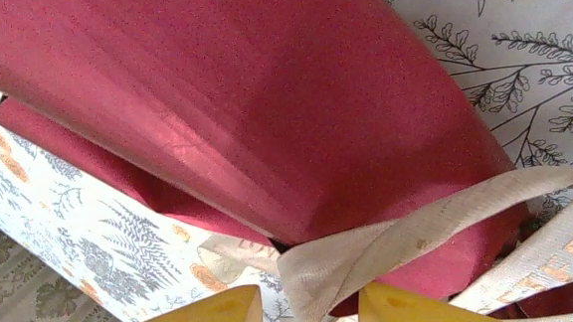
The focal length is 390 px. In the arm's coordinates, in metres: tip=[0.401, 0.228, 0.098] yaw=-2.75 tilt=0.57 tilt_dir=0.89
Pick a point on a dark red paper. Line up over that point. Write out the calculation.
Dark red paper: pixel (234, 66)
Where the gripper would land: (321, 285)
Gap right in the picture ≈ -0.026 m
Gap up in the picture ≈ 0.049 m
Picture right, in the arm's axes = (cos(yaw), sin(yaw)) = (cos(-2.75), sin(-2.75)) = (-0.924, -0.382)
Picture up, in the arm's axes = (-sin(yaw), cos(yaw)) = (0.382, -0.924)
Move = gap right * picture right + gap up * picture up = -0.026 * (-0.924, -0.382) + 0.049 * (0.382, -0.924) = (0.043, -0.035) m
Goal = tip + move = (0.401, 0.228) + (0.043, -0.035) = (0.444, 0.193) m
Length of the move = sqrt(0.043^2 + (-0.035)^2) = 0.055 m
Lined up to begin with (within 0.02 m)? 0.055 >= 0.02, so no
